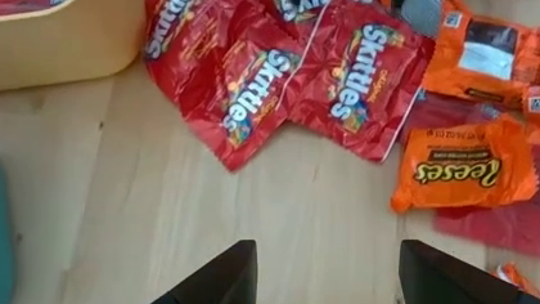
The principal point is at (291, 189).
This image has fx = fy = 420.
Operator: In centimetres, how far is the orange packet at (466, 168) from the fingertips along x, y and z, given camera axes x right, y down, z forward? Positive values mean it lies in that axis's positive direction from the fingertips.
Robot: (8.3, -3.1, 11.3)
